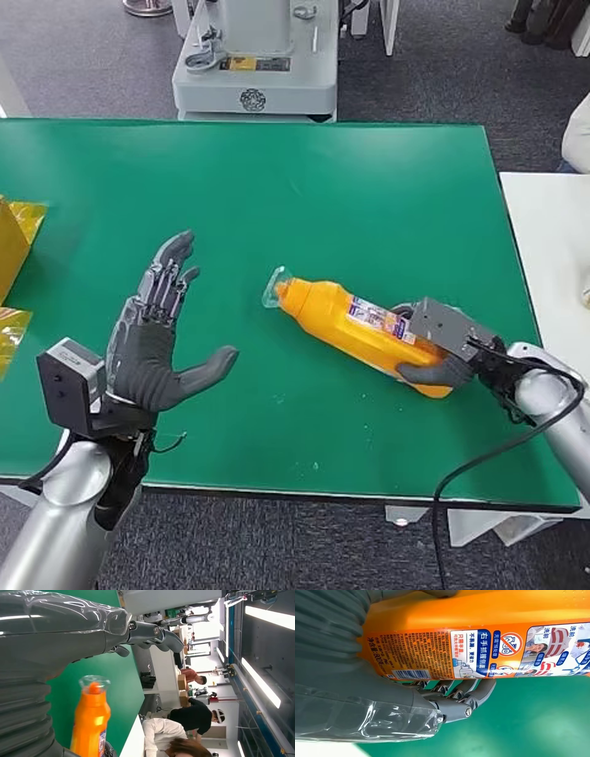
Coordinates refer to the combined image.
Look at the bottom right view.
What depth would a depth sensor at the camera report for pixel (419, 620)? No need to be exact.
0.10 m
